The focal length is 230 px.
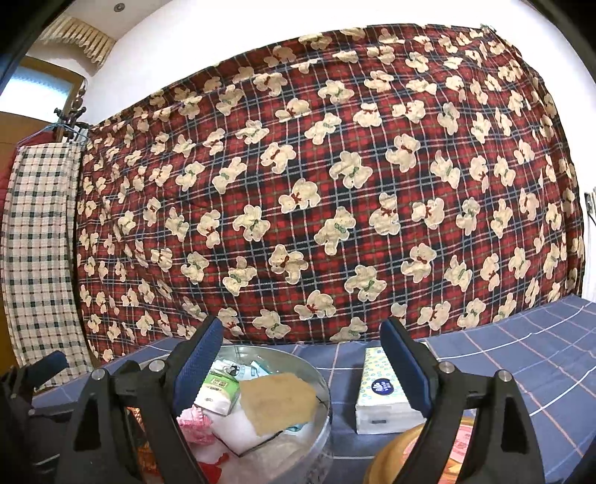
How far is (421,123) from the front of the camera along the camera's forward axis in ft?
1.139

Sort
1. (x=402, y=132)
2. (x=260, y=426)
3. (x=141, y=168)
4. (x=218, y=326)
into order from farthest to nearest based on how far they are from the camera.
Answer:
(x=141, y=168) → (x=402, y=132) → (x=260, y=426) → (x=218, y=326)

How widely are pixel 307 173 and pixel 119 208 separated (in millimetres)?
551

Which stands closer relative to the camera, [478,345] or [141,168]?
[478,345]

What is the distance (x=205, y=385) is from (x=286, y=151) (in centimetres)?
41.0

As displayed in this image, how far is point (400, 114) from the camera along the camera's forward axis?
1.173 ft

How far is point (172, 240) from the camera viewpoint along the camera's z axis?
0.466 meters

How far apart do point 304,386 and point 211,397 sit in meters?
0.110

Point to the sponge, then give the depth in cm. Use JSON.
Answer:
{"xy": [277, 401], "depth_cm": 18.4}

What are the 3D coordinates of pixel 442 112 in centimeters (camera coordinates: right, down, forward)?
(29.2, -29.6, 33.4)

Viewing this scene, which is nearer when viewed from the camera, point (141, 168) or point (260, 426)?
point (260, 426)

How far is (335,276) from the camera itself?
0.411m

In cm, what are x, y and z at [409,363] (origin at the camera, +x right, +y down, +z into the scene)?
(4.3, 4.3, 7.7)

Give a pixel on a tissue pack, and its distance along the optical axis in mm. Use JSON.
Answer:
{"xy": [378, 394], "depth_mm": 187}

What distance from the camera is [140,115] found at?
18.82 inches

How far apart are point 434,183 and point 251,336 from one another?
0.485 m

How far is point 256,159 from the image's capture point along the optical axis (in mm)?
421

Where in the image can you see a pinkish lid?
(462, 443)

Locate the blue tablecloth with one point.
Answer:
(522, 353)

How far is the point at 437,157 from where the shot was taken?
358mm

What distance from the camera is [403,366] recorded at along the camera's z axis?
0.081 metres
